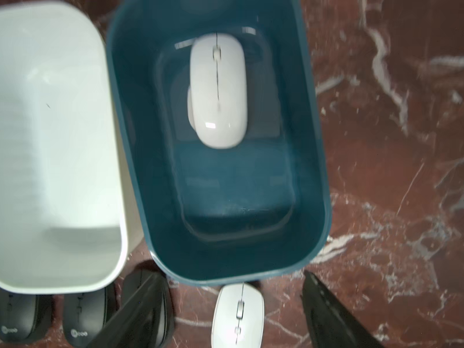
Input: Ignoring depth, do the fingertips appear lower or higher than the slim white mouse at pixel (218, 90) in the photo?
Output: lower
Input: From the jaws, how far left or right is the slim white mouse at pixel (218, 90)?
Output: left by 1.6 centimetres
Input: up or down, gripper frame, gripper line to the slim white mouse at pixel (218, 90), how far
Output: up by 6.9 centimetres
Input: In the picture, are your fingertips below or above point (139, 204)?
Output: below
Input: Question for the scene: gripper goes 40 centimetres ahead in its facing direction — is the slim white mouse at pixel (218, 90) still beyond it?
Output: no
